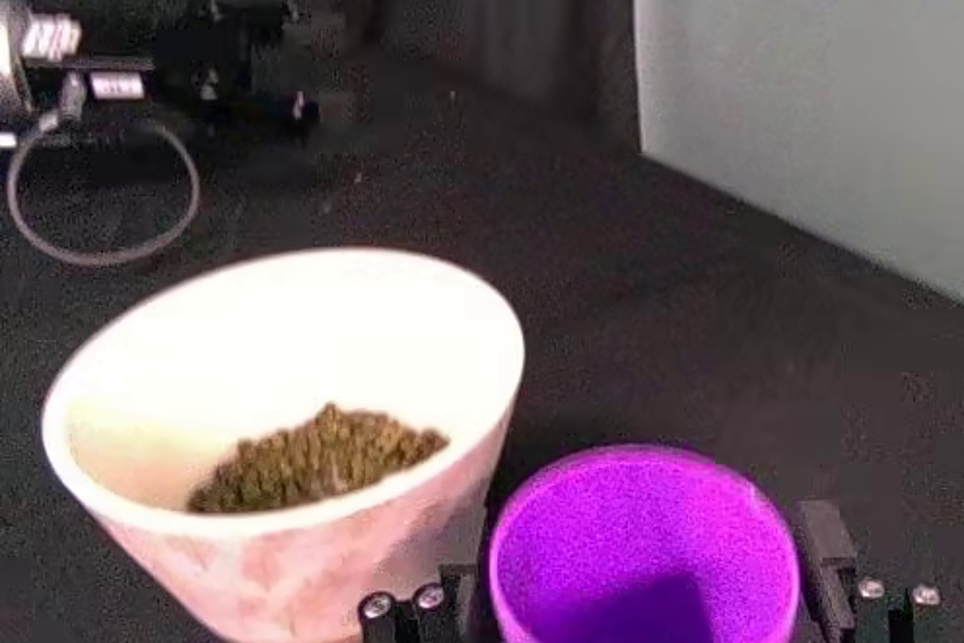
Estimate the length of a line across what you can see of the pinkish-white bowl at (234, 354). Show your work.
Real size ≈ 12.8 cm
Edge pixels: (143, 566), (466, 272)
Size in the image = √((466 - 143)² + (566 - 272)²) = 437 px
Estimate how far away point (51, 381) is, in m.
0.352
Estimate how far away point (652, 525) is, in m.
0.163
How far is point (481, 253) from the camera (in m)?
0.465
